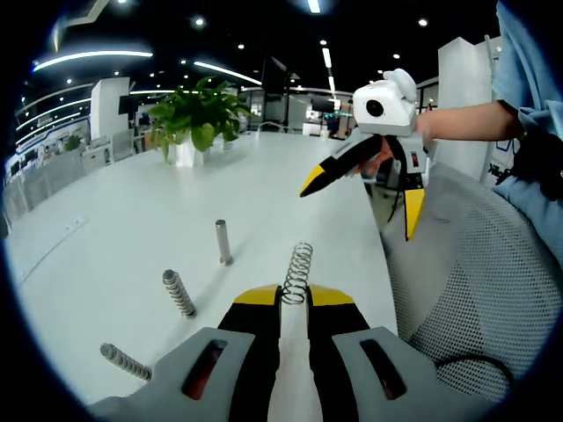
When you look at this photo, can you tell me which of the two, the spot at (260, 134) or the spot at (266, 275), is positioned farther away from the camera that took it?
Probably the spot at (260, 134).
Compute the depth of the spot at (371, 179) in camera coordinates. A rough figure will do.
44 in from the camera.
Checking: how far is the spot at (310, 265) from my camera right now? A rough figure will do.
I'd estimate 9 in.
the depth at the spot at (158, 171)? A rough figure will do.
Around 20 in.
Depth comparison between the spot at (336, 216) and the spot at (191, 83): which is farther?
Looks like the spot at (191, 83).
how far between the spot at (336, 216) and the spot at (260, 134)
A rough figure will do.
50 in or so.
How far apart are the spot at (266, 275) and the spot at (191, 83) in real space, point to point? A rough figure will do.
Best guess: 246 in.
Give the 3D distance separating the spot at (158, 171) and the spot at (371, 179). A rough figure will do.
Looks like 45 in.
